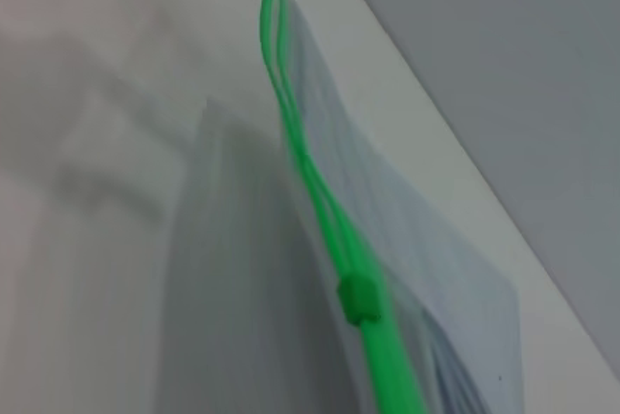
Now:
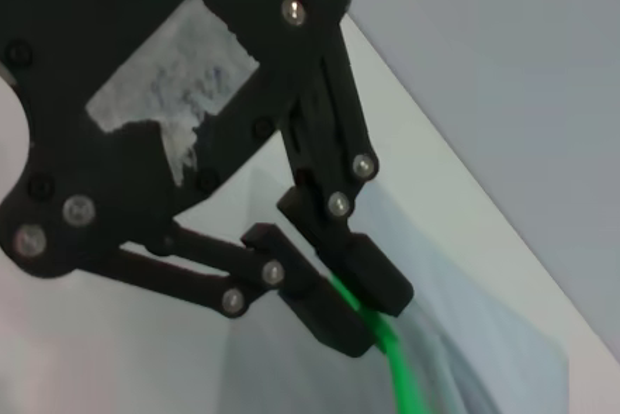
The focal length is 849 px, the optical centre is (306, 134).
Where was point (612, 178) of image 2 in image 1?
[595, 142]
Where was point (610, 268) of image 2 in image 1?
[584, 231]
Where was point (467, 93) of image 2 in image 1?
[458, 50]
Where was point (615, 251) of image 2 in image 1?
[590, 214]
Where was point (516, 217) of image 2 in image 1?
[495, 176]
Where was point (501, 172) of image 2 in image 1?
[484, 131]
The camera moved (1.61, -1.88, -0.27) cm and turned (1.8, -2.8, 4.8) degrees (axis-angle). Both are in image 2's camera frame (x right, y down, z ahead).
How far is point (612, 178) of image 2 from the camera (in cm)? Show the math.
Same point in image 1: (595, 142)
Lens distortion: small
Corrected for the turn = (595, 142) rotated by (-1.8, 2.8, -4.8) degrees = (643, 143)
Parallax in y = 143 - 178 = -35 px
Pixels from centre = 143 - 134 = 9 px
Depth = (focal length * move down - pixels from centre * move ahead) / parallax = (849 * (-1.88) - 9 * (-0.27)) / (-35) = (-1596.12 - (-2.43)) / (-35) = -1593.69 / (-35) = 45.5 cm
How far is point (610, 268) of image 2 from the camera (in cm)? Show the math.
Same point in image 1: (584, 231)
Lens distortion: small
Corrected for the turn = (584, 231) rotated by (-1.8, 2.8, -4.8) degrees = (640, 234)
Parallax in y = 234 - 268 = -34 px
Pixels from centre = 234 - 134 = 100 px
Depth = (focal length * move down - pixels from centre * move ahead) / parallax = (849 * (-1.88) - 100 * (-0.27)) / (-34) = (-1596.12 - (-27)) / (-34) = -1569.12 / (-34) = 46.2 cm
